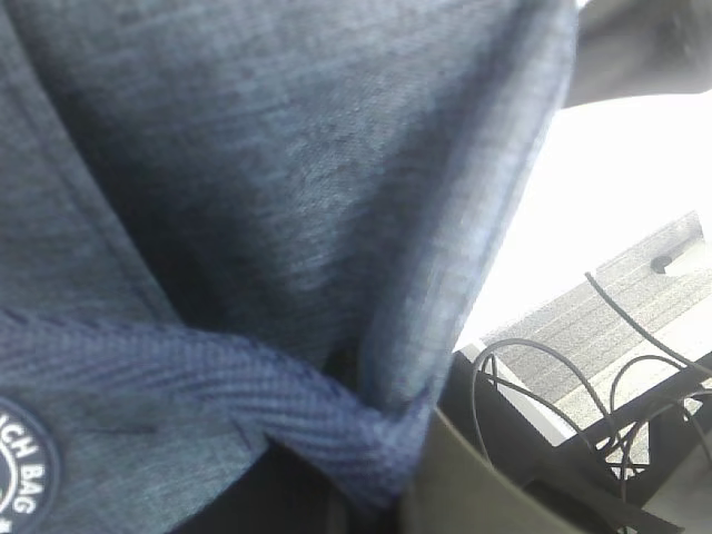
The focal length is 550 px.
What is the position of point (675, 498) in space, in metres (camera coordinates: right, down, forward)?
(0.249, 0.195, 0.429)

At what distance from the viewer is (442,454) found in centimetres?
8.0

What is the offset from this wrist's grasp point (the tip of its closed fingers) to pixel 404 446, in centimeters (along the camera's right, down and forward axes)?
(0.5, -0.2, -3.9)

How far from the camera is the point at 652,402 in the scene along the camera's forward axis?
506 mm

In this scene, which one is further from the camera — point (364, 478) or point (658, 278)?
point (658, 278)

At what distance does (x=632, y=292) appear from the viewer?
1561mm

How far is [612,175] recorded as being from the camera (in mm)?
362

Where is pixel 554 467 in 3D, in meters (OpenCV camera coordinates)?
(0.187, 0.207, 0.522)

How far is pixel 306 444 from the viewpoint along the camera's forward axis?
0.081m

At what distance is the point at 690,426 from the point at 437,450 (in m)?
0.472

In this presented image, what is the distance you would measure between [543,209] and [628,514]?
254 mm

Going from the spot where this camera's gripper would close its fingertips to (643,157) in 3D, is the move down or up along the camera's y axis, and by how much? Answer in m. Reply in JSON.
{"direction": "up", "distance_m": 0.093}

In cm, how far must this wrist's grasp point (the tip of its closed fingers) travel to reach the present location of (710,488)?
43.7

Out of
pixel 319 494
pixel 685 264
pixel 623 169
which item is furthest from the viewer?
pixel 685 264

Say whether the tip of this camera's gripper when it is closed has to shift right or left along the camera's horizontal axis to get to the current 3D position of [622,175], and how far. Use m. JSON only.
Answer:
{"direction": "right", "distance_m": 0.174}

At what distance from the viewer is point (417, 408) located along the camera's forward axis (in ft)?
0.300

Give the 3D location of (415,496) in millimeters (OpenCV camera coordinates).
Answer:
(7, 31, 69)

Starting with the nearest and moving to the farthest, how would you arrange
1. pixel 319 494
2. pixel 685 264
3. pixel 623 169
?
pixel 319 494 < pixel 623 169 < pixel 685 264

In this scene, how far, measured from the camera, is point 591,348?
1.513m

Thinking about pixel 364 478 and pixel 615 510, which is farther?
pixel 615 510

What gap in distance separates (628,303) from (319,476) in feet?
5.512

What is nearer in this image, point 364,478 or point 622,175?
point 364,478

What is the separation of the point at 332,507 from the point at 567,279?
12.93 inches

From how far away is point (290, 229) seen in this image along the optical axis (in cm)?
10.8

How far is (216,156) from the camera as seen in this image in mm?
103
